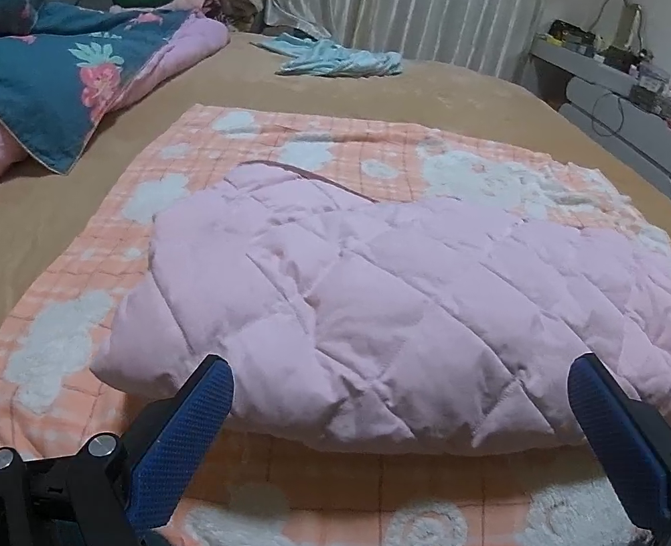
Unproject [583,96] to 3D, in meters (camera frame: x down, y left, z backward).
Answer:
(-1.040, -1.431, -1.943)

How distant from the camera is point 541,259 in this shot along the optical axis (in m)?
0.34

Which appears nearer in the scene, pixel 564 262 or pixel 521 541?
pixel 521 541

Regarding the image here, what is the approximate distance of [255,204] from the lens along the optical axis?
35.2cm

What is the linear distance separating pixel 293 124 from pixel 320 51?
2.016 feet

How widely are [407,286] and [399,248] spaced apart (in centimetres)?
4.4

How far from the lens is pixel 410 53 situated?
101.75 inches

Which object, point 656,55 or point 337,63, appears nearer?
point 337,63

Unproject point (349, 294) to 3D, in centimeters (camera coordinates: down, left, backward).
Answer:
(1.4, -0.9, -26.6)

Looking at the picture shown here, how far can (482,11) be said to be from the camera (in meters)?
2.34

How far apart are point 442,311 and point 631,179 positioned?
1003 millimetres

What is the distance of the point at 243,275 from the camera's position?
255 mm

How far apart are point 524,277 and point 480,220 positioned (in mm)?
97

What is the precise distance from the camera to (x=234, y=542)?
0.24 metres

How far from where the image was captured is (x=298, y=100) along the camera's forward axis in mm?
933

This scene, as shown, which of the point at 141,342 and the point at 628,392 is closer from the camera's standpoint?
the point at 141,342

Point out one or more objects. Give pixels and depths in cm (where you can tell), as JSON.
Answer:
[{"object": "blue floral duvet", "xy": [17, 49]}, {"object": "orange-and-white checked blanket", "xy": [332, 518], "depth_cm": 25.7}, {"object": "pink quilted jacket", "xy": [399, 303], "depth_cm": 26.3}]

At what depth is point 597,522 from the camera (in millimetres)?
253
